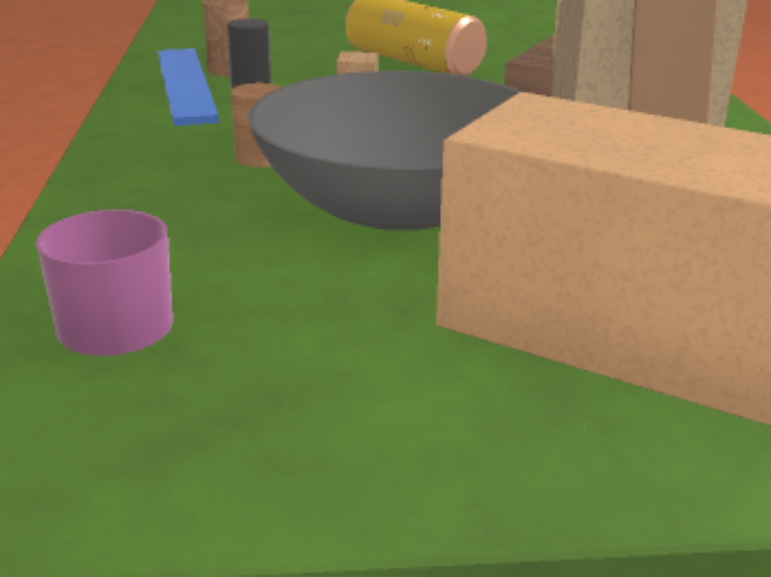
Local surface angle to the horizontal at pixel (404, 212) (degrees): 50 degrees
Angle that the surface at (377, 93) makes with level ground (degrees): 66 degrees
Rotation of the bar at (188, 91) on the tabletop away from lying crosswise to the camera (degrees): 75 degrees
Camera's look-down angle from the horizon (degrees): 28 degrees
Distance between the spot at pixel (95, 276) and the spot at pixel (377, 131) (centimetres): 27.8 cm
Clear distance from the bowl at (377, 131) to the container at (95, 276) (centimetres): 8.7 cm
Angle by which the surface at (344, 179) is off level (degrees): 68 degrees
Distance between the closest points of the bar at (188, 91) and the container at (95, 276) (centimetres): 26.7 cm
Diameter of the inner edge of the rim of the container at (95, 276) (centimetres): 5.5 cm
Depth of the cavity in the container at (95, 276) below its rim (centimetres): 4.6 cm
